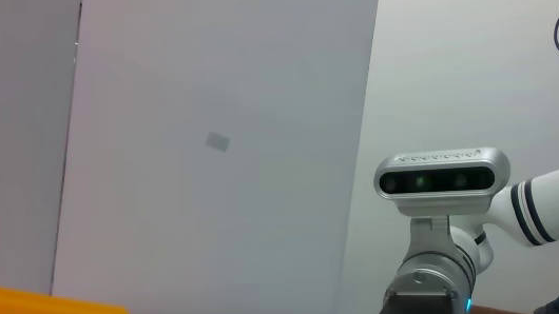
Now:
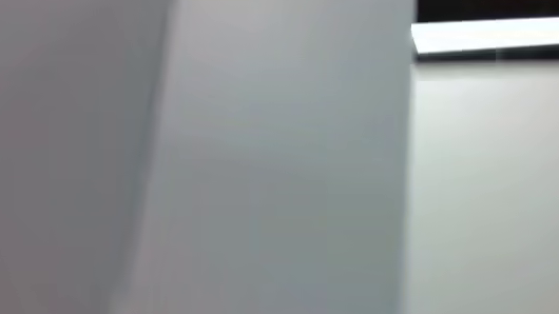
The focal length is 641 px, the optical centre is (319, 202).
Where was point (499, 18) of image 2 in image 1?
out of view
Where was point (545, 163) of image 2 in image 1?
out of view
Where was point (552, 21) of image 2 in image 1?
out of view
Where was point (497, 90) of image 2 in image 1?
out of view
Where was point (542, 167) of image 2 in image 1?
out of view
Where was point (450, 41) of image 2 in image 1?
out of view
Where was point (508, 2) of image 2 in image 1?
out of view
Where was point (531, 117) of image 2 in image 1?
out of view
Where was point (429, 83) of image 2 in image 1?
out of view
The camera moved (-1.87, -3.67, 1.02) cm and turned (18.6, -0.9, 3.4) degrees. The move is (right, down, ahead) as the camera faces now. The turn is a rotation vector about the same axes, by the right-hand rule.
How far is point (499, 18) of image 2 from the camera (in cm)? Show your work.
In image 1: out of view, so can't triangulate
Estimated depth ≈ 261.8 cm
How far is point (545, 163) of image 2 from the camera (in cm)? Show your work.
In image 1: out of view, so can't triangulate
Estimated depth ≈ 111.7 cm
